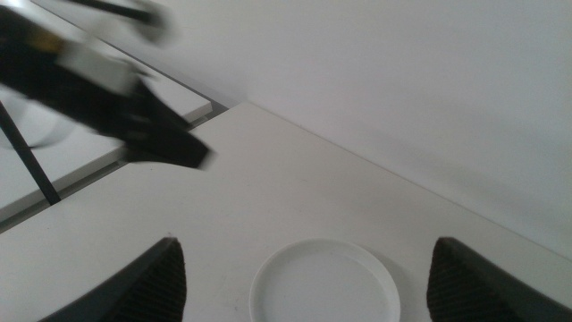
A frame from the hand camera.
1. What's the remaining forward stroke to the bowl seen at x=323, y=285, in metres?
About 0.35 m, forward only.
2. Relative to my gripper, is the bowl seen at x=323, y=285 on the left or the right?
Going by the photo, right.
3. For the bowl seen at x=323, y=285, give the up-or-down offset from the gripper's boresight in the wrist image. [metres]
Around 0.27 m down, I think.
